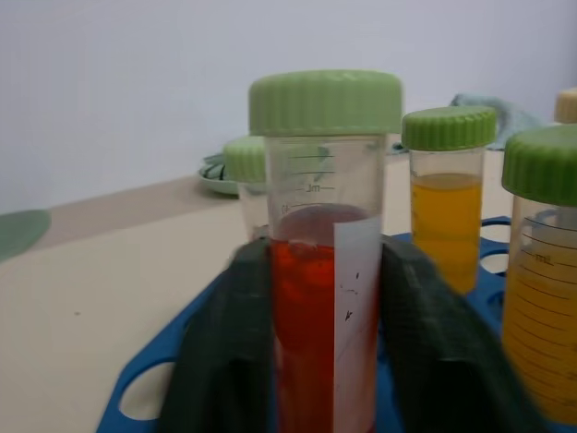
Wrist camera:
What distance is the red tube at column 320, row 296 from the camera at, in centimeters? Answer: The camera is 7.8 cm from the red tube at column 320, row 296.
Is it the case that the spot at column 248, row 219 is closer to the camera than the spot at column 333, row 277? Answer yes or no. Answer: No.
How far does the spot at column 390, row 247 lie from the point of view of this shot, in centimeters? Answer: About 8.5 cm.
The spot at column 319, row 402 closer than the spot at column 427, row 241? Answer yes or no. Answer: Yes.
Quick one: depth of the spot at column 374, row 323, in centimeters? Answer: About 8.5 cm.
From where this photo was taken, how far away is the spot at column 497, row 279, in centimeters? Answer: 17.1 cm, roughly.
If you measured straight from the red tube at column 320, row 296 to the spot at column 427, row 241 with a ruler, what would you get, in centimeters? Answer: Estimated: 8.9 cm.
